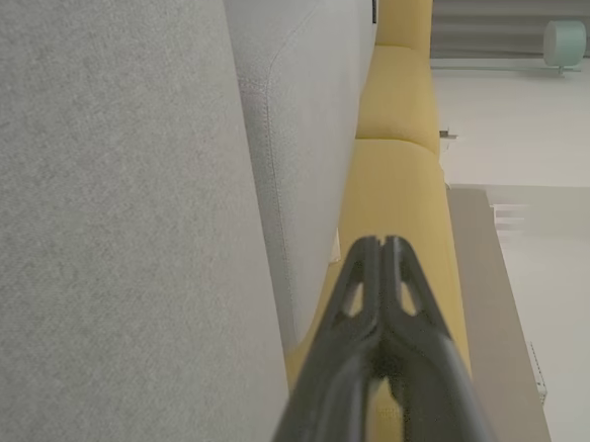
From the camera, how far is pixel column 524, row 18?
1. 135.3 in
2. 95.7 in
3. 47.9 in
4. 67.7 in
1
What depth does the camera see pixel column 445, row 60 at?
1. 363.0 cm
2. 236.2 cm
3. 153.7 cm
1
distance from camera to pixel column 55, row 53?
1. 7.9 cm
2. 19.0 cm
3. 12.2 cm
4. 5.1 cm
2
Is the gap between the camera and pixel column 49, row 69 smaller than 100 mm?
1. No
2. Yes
1
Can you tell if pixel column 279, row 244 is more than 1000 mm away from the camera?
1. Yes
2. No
2
